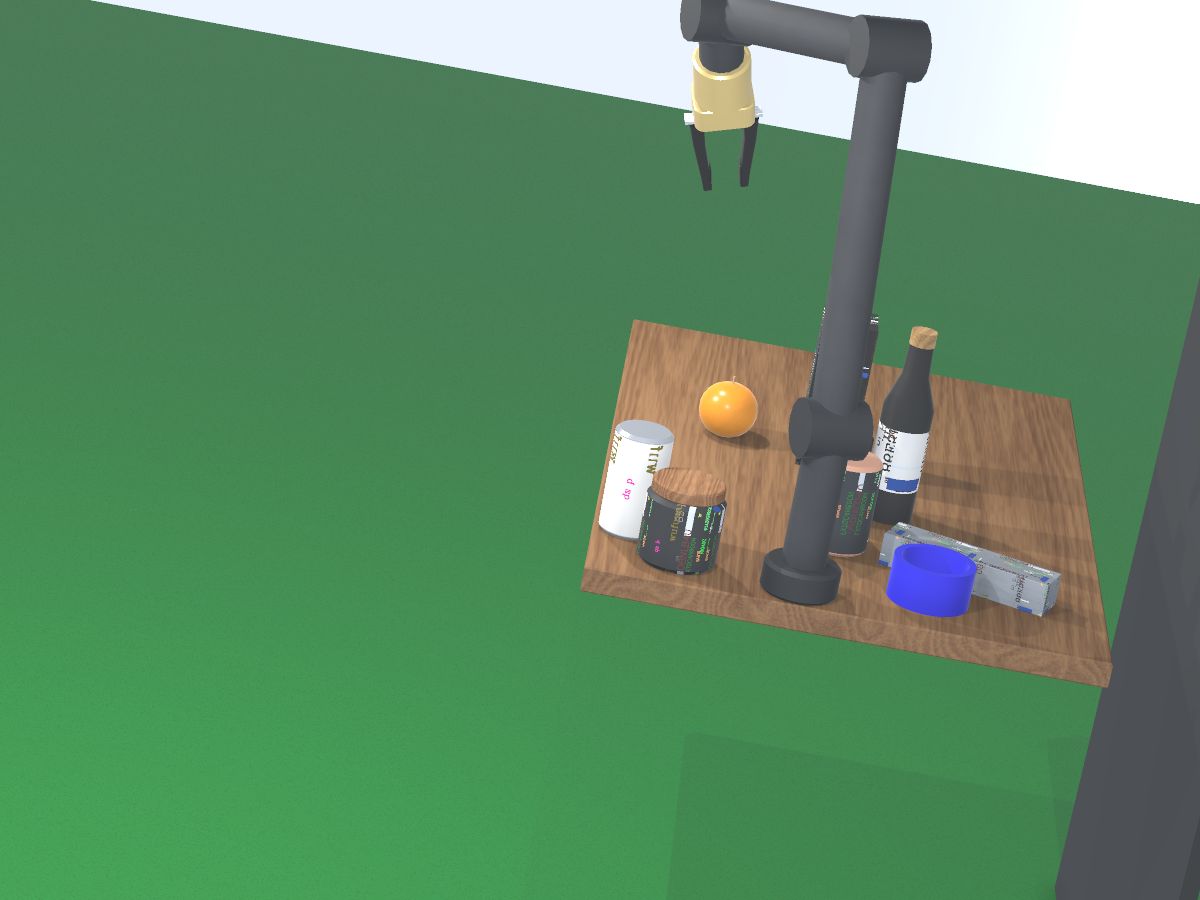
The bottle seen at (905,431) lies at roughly 14.0 ft from the camera.
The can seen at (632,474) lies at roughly 13.4 ft from the camera.
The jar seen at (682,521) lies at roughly 13.2 ft from the camera.
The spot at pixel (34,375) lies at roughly 20.7 ft from the camera.
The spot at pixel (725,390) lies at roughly 14.6 ft from the camera.
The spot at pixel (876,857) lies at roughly 16.7 ft from the camera.
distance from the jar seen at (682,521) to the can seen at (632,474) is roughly 0.3 ft
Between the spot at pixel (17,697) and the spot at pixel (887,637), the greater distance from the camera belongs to the spot at pixel (17,697).
